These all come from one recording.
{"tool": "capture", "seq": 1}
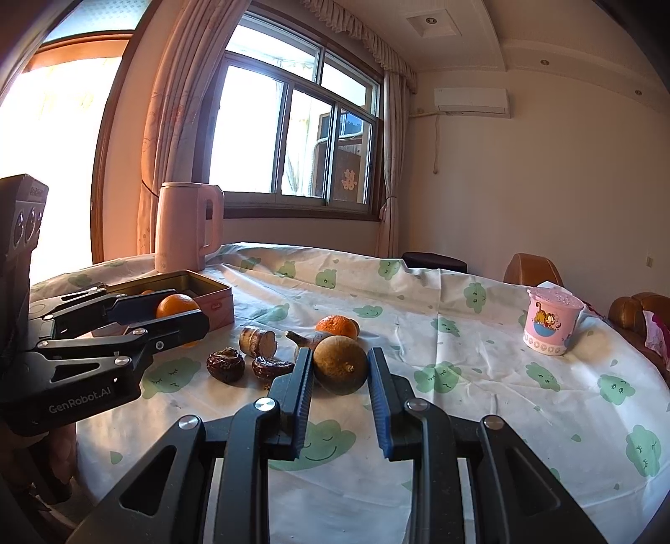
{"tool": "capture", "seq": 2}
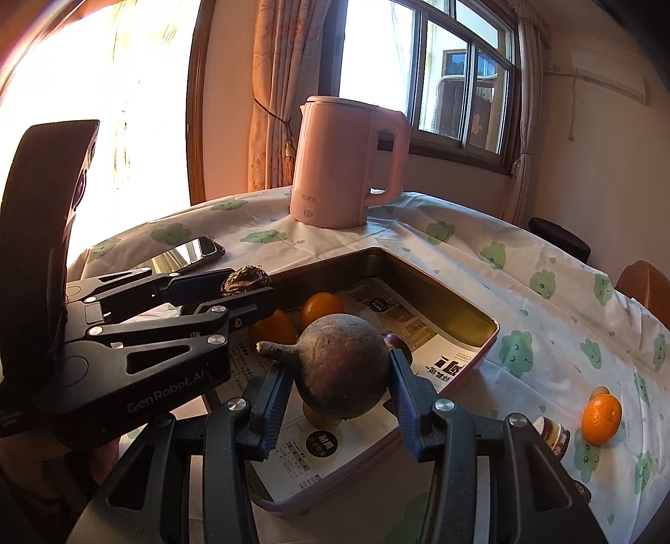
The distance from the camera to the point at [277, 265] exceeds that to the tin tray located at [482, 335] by 0.4 ft.
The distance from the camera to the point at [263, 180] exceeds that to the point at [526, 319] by 2.2 ft.
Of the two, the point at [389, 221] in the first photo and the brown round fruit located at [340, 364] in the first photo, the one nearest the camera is the brown round fruit located at [340, 364] in the first photo.
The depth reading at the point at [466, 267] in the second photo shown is 1.1 ft.
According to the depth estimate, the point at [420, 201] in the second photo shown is 1.4 ft from the camera.
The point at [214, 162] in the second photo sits 2.8 ft from the camera.
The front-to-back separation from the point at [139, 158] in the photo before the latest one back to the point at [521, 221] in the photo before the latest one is 3.5 ft.
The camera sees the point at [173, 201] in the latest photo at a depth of 2.9 ft.
